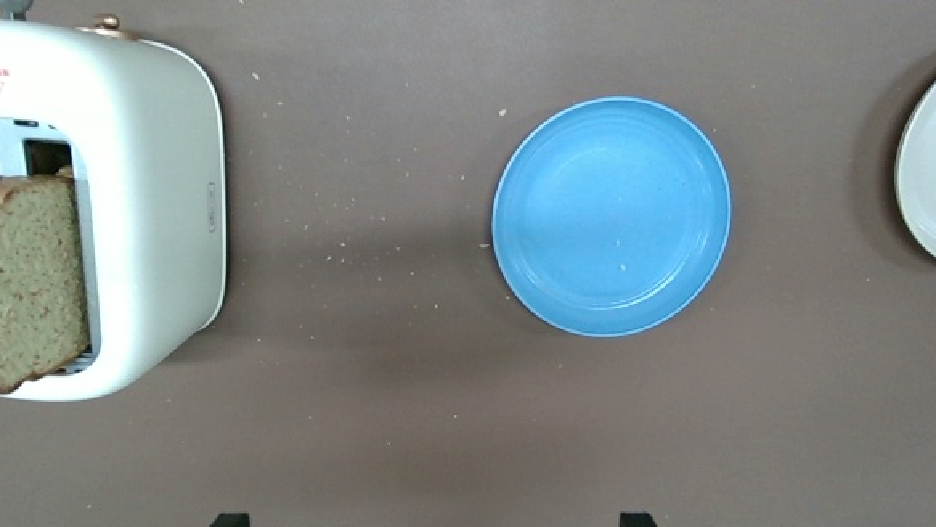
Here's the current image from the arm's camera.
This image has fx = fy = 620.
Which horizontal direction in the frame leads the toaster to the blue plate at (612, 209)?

right

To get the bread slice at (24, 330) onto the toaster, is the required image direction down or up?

up

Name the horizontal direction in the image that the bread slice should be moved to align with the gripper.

right

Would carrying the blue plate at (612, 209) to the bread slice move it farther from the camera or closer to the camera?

closer

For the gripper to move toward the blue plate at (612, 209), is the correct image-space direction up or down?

up

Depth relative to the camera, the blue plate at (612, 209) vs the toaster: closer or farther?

farther

